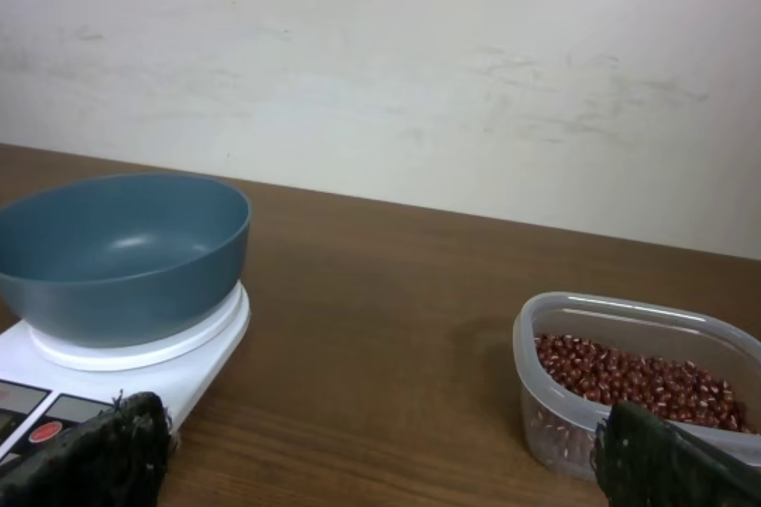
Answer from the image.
Suppose you trimmed away the left half of the picture. Would most of the scale near (34,385) remain? -> no
If you ran np.flipud on the photo, which side would the bowl near (109,255) appear on, left or right? -> left
Which side edge, right or left, would the bowl near (109,255) leave the frame through if it took the longest horizontal path out? -> right
